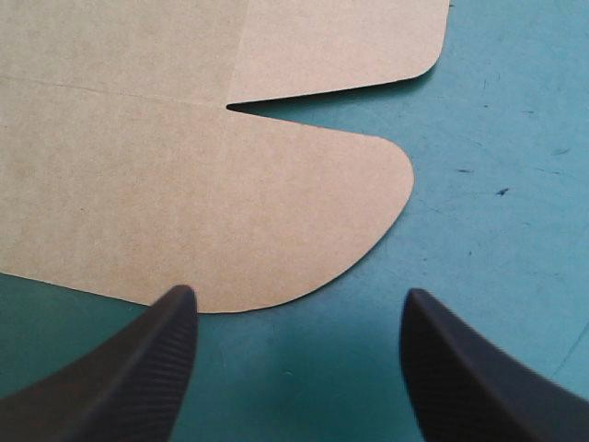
Find the distance between the box at 185,184 and the camera. Answer in cm. Return JSON. Answer: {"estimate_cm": 22.3}
Please give the horizontal and the vertical move that line up the jaws with the box at 185,184. Answer in cm. Return JSON. Positive means left and up. Answer: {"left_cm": 5.5, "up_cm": 0.1}
